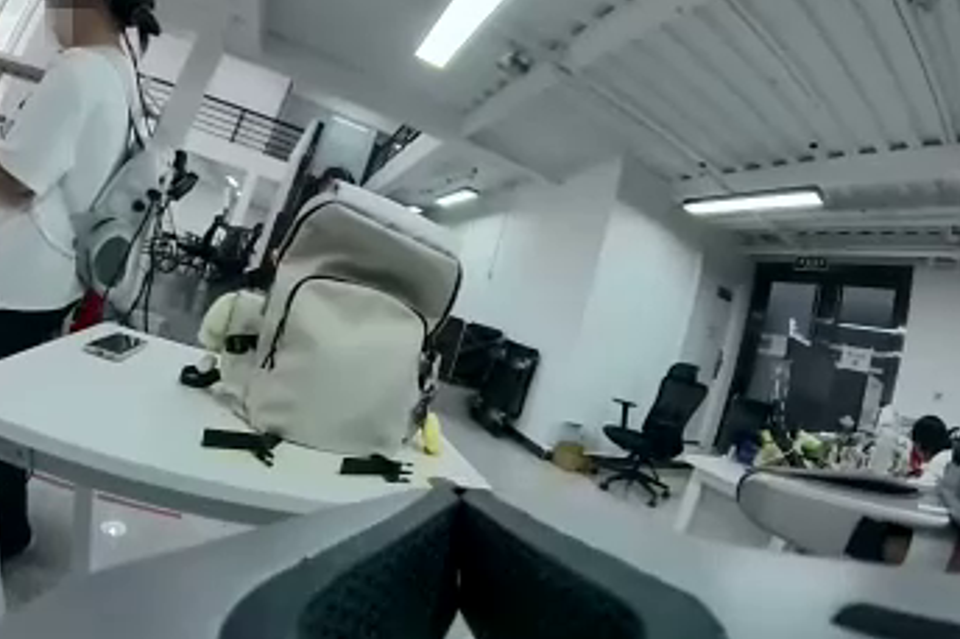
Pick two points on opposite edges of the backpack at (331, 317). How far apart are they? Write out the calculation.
Actual size ≈ 26.9 cm
Edge pixels: (268, 296), (425, 348)
Size in pixels = sqrt((425 - 268)^2 + (348 - 296)^2) = 165 px
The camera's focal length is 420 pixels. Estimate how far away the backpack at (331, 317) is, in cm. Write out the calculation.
Depth = focal length * actual size / size in pixels = 420 * 26.9 / 165 = 68.5 cm
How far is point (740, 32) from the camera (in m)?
1.849
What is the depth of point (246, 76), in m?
4.562
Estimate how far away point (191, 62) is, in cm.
297.9
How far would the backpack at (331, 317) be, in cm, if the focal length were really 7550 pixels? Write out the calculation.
Depth = focal length * actual size / size in pixels = 7550 * 26.9 / 165 = 1230.9 cm
